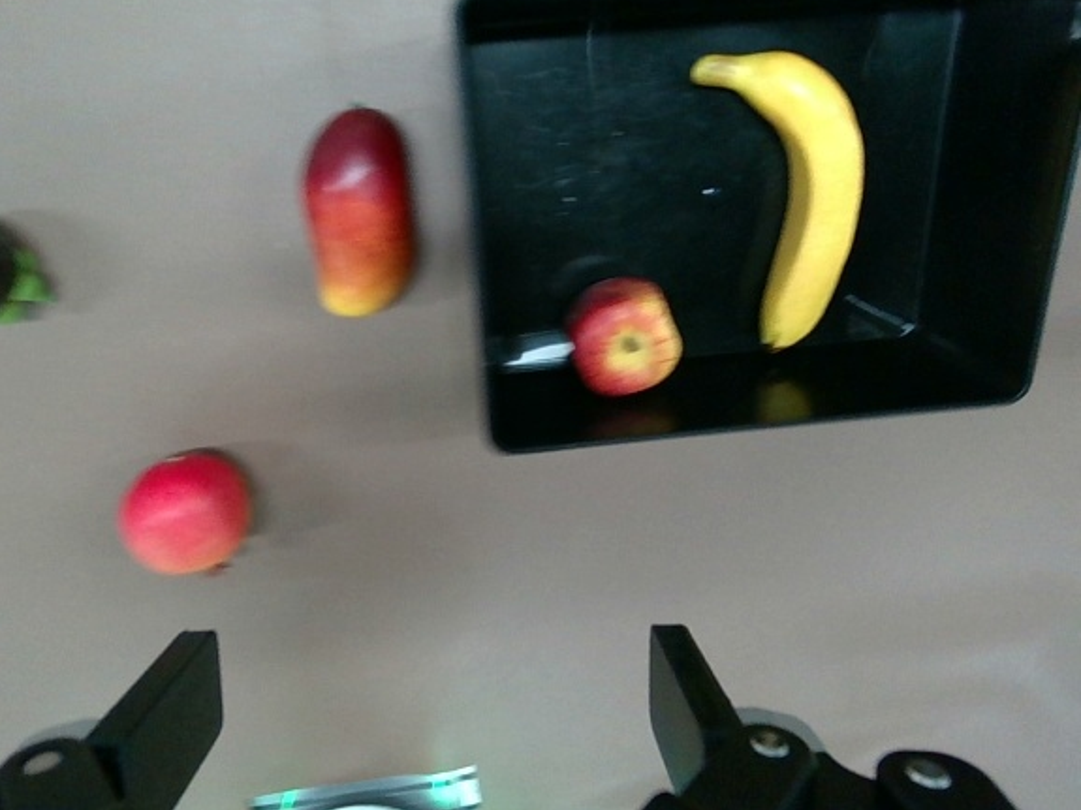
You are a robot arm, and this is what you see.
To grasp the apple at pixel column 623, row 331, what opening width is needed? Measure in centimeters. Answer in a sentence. The span of the apple at pixel column 623, row 331 from edge to edge is 6.4 cm.
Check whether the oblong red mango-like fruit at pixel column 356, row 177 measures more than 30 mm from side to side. yes
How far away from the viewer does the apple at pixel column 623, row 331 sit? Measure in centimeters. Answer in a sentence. The depth of the apple at pixel column 623, row 331 is 43.1 cm.
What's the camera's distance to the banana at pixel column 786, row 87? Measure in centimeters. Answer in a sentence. From the lens, the banana at pixel column 786, row 87 is about 41.7 cm away.
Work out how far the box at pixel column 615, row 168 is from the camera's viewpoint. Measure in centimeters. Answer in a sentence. The depth of the box at pixel column 615, row 168 is 45.8 cm.
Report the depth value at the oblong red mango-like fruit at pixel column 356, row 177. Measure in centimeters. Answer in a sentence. From the lens, the oblong red mango-like fruit at pixel column 356, row 177 is about 39.6 cm away.
